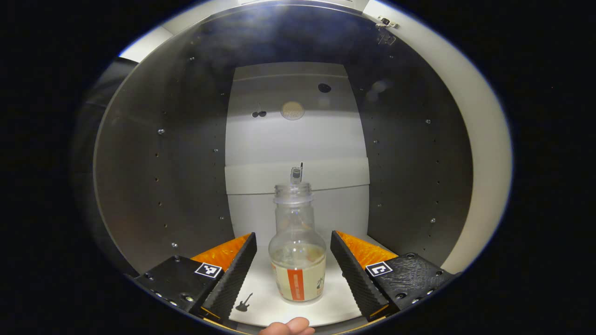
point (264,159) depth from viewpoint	12 inches
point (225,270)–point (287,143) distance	11 inches
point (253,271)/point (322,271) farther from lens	point (253,271)
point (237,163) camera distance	12 inches
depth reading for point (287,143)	13 inches
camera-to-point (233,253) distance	4 inches
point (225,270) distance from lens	3 inches
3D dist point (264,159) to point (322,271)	10 inches
